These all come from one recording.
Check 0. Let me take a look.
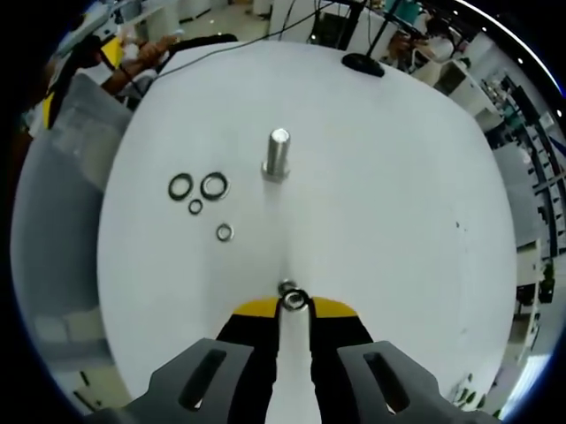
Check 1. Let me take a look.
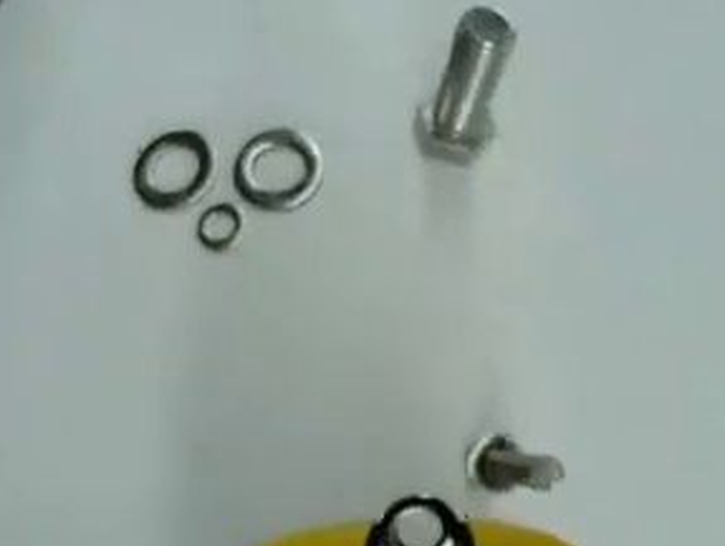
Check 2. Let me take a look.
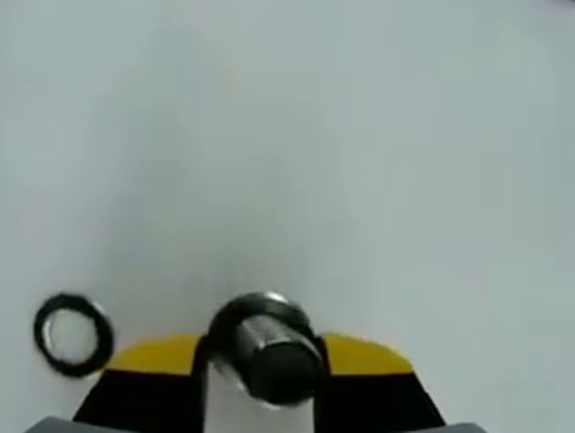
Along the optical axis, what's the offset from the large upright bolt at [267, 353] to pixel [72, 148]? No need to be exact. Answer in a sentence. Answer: Along the optical axis, pixel [72, 148] is offset behind the large upright bolt at [267, 353] by 6 cm.
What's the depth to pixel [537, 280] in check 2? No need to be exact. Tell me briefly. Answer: Pixel [537, 280] in check 2 sits 17 cm from the camera.
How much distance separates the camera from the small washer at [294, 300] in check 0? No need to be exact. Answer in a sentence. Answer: The small washer at [294, 300] in check 0 lies at roughly 12 cm from the camera.
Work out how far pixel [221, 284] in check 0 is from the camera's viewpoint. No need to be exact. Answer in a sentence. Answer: The estimated depth of pixel [221, 284] in check 0 from the camera is 17 cm.
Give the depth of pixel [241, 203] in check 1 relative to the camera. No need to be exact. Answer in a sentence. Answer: Pixel [241, 203] in check 1 lies at roughly 20 cm from the camera.
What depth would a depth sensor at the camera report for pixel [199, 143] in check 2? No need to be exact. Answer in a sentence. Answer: The camera sees pixel [199, 143] in check 2 at a depth of 15 cm.
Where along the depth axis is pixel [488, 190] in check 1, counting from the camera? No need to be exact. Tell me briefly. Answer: Pixel [488, 190] in check 1 is at a depth of 20 cm.
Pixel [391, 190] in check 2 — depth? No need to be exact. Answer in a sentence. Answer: By my estimate, pixel [391, 190] in check 2 is 16 cm from the camera.
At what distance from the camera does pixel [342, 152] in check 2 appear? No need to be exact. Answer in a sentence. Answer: From where the picture was taken, pixel [342, 152] in check 2 is about 16 cm away.
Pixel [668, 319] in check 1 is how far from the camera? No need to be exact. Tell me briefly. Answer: Pixel [668, 319] in check 1 sits 19 cm from the camera.
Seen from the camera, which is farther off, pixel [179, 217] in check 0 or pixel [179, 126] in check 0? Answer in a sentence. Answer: Comparing how far pixel [179, 217] in check 0 and pixel [179, 126] in check 0 are from the camera, the farther is pixel [179, 126] in check 0.
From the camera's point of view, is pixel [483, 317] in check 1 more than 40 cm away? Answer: No
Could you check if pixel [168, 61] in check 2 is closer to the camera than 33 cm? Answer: Yes
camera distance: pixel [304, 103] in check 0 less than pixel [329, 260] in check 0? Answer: No
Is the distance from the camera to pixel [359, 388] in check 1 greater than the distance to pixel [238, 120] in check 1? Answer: No
